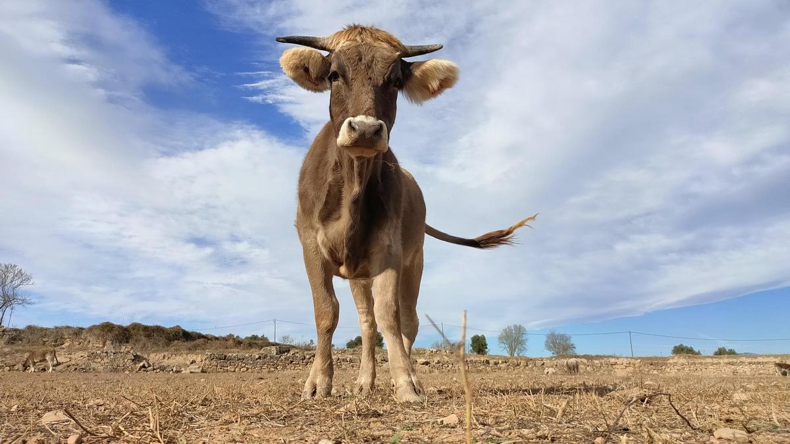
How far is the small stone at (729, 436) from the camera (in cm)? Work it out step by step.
Edges: (713, 432), (749, 438)
True span ≈ 16.3 cm
Apparent span = √((749 - 713)² + (438 - 432)²) = 36 px
Focal length ≈ 530 px
Depth = focal length × true span / apparent span = 530 × 16.3 / 36 = 240.0 cm
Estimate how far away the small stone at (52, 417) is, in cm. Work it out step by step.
Edges: (39, 421), (68, 417)
True span ≈ 18.8 cm
Apparent span = √((68 - 39)² + (421 - 417)²) = 29 px
Depth = focal length × true span / apparent span = 530 × 18.8 / 29 = 343.6 cm
